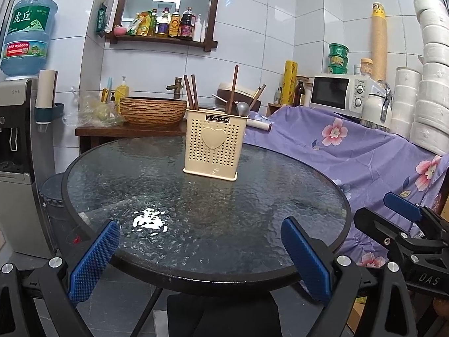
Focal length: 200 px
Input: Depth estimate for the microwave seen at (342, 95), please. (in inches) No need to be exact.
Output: 36 in.
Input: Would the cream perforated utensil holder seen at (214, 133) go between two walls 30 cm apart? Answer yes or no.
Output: Yes.
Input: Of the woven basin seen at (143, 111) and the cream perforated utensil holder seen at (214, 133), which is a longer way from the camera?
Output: The woven basin.
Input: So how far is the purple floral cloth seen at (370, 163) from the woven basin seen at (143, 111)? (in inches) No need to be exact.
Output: 42 in.
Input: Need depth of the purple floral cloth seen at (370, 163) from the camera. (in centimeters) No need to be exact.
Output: 62 cm.
